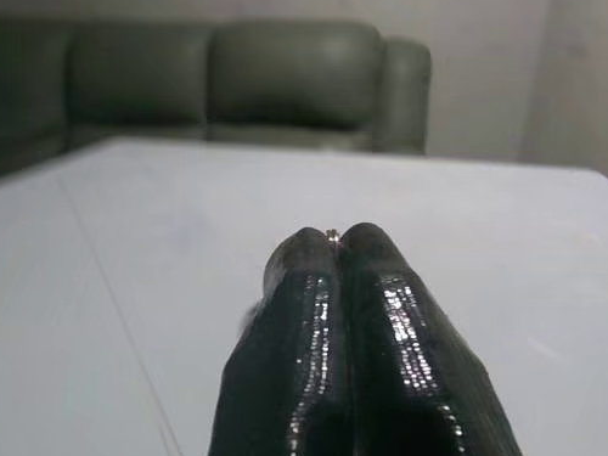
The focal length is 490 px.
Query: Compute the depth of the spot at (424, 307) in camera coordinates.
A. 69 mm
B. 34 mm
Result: A
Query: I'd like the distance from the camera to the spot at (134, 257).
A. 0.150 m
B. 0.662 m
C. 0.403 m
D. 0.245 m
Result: C
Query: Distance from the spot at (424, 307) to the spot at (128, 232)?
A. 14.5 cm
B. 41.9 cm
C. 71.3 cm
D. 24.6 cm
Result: B
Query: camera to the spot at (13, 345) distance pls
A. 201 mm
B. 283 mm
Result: B
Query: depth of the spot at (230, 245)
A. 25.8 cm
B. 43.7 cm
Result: B
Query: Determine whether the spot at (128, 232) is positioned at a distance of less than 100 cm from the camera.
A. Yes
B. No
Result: A
